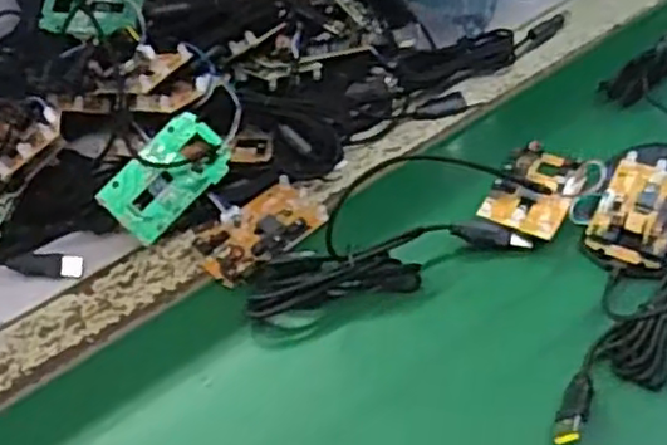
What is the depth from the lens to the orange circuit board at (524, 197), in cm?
49.7
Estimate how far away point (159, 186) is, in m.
0.49
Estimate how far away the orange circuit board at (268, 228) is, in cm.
50.7
